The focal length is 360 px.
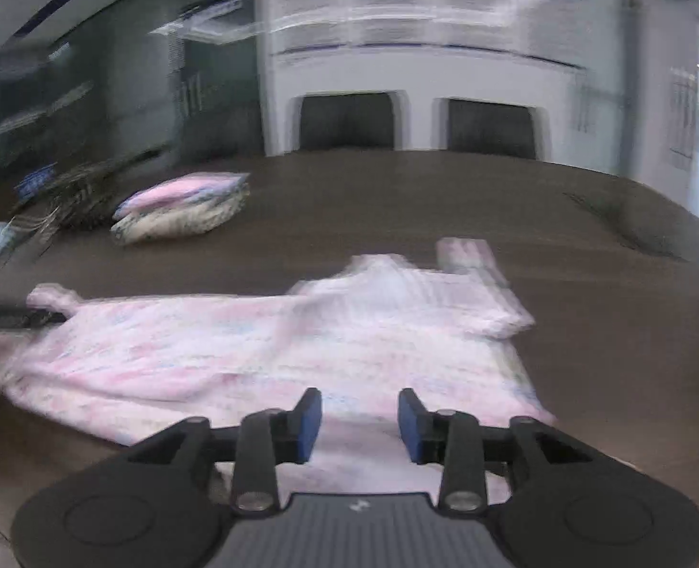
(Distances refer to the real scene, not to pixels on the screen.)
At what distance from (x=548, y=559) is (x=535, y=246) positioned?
0.44 meters

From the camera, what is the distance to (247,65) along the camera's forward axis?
9.250 ft

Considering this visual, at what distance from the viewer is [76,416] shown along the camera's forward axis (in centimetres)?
18.9

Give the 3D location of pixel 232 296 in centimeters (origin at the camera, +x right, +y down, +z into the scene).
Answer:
(-10.9, 1.1, 32.4)

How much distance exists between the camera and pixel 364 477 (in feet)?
0.53

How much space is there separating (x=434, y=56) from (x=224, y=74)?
1927 millimetres

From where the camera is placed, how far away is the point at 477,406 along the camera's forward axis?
7.80 inches

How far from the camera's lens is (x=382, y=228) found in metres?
0.47

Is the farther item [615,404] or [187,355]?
[187,355]

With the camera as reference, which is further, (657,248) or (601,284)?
(657,248)

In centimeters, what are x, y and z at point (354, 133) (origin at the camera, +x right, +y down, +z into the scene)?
(1.9, -66.9, 150.1)

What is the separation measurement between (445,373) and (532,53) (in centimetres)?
340.4

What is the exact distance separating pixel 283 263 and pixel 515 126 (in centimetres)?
149.6

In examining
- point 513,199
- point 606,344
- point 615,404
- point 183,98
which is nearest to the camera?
point 615,404

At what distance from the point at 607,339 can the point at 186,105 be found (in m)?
3.86

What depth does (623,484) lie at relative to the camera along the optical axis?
47 millimetres

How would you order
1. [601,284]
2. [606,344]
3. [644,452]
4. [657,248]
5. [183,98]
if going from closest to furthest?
[644,452]
[606,344]
[601,284]
[657,248]
[183,98]

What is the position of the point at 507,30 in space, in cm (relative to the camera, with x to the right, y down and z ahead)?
(133.3, -225.4, 233.6)

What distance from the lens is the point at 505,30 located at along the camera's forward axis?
2341mm

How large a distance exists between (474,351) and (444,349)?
2.2 cm

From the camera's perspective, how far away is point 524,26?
2275mm

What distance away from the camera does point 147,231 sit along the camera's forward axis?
488 mm

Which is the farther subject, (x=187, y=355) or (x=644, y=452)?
(x=187, y=355)
